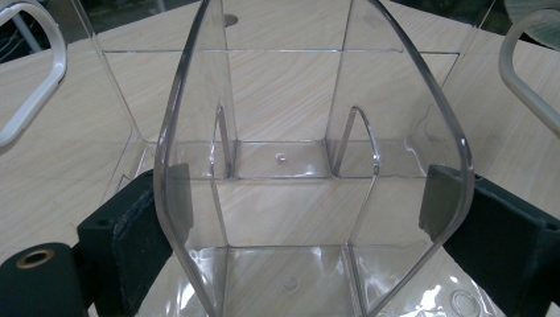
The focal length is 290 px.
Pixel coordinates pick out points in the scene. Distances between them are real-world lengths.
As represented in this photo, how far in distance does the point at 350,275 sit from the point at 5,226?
0.233m

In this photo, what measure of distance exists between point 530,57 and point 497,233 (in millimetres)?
413

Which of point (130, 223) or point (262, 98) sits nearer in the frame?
point (130, 223)

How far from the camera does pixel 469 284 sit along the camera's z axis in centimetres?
17.2

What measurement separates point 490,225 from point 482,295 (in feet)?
0.450

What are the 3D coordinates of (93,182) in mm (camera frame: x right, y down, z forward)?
(-145, 19, 220)

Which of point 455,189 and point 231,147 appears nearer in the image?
point 455,189

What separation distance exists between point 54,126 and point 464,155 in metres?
0.319

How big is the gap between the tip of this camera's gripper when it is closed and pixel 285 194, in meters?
0.104

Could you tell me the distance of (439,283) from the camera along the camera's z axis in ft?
0.569

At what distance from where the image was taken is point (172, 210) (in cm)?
7.4

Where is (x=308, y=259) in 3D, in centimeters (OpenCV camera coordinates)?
(1.8, 6.4, 18.3)

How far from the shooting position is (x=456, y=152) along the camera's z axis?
71mm

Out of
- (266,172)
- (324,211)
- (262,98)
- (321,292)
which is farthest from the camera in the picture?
(262,98)

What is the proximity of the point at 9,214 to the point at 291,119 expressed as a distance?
0.227 metres

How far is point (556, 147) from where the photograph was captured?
0.252 metres

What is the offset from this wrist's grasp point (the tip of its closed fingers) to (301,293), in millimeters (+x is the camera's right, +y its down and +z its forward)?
(3, 72, 56)

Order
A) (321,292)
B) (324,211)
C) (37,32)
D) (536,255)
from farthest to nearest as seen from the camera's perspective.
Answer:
(37,32) > (324,211) > (321,292) > (536,255)

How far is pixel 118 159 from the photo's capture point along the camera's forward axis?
0.237 meters

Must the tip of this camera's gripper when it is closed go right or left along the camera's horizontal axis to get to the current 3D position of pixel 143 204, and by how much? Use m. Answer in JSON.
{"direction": "left", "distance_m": 0.043}

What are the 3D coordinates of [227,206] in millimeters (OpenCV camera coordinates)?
(-38, 35, 208)

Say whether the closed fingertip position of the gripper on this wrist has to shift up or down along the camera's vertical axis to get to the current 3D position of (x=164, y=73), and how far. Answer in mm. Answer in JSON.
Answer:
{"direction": "up", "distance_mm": 104}

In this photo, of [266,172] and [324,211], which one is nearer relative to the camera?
[324,211]

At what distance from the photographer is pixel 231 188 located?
0.717 ft

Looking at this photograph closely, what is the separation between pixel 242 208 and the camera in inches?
8.17

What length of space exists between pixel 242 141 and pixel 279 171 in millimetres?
46

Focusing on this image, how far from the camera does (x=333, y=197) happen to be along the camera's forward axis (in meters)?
0.214
